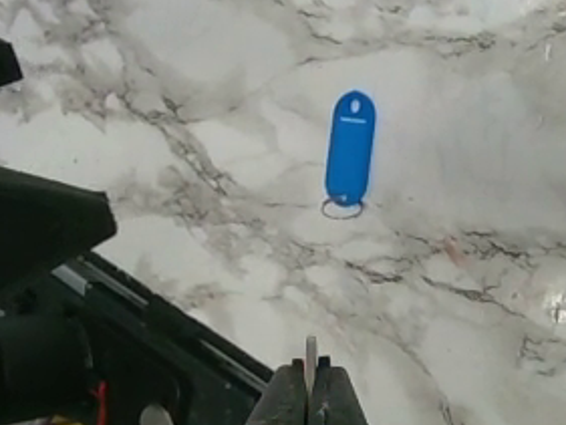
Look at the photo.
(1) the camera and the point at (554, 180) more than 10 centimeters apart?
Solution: Yes
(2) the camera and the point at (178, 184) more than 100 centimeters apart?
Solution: No
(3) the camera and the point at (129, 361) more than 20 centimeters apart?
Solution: Yes
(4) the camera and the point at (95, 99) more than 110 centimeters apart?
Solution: No
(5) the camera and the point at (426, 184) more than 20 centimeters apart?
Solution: Yes
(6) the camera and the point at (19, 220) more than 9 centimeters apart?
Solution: Yes
